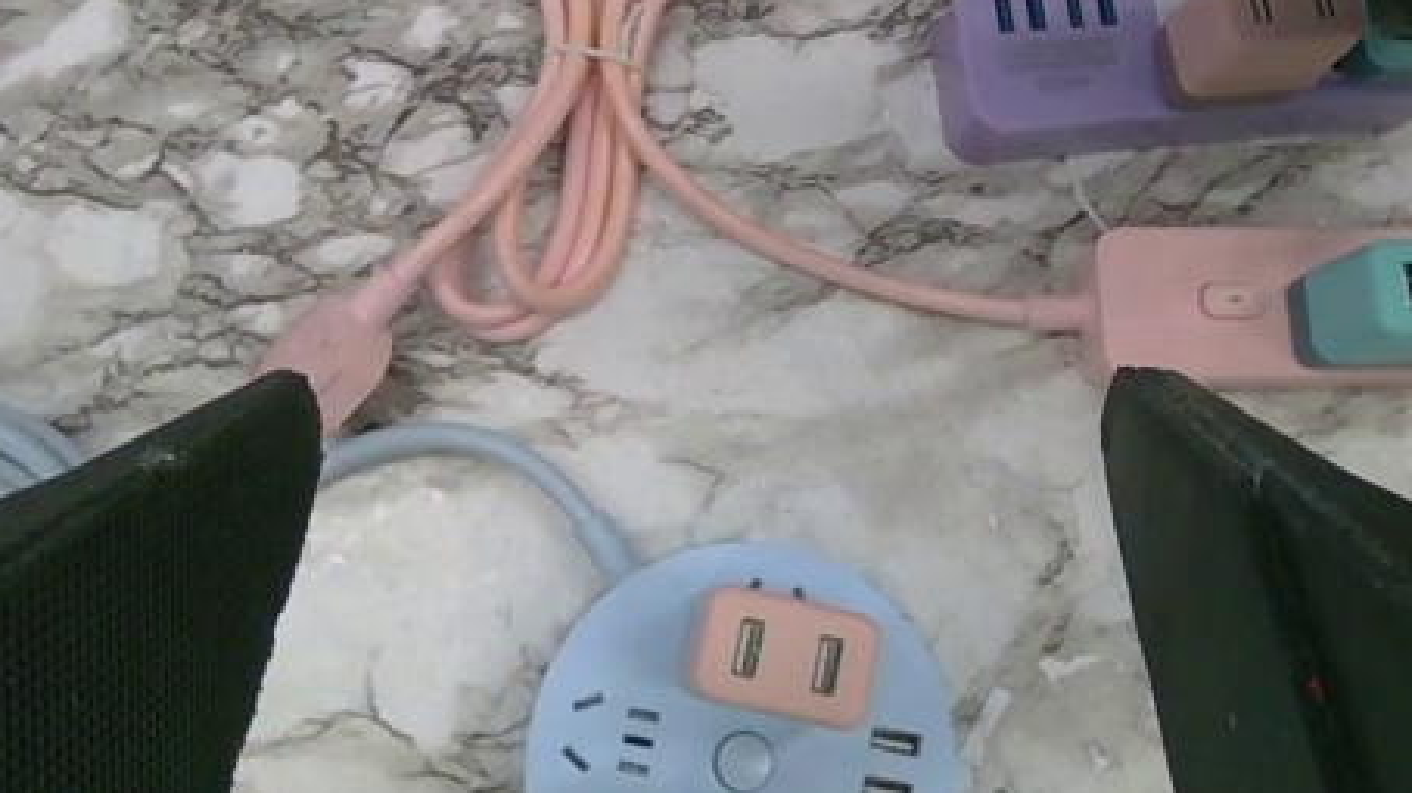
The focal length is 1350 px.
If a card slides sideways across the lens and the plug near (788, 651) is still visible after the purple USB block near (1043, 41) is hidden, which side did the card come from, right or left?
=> Right.
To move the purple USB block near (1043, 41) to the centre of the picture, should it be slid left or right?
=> Left.
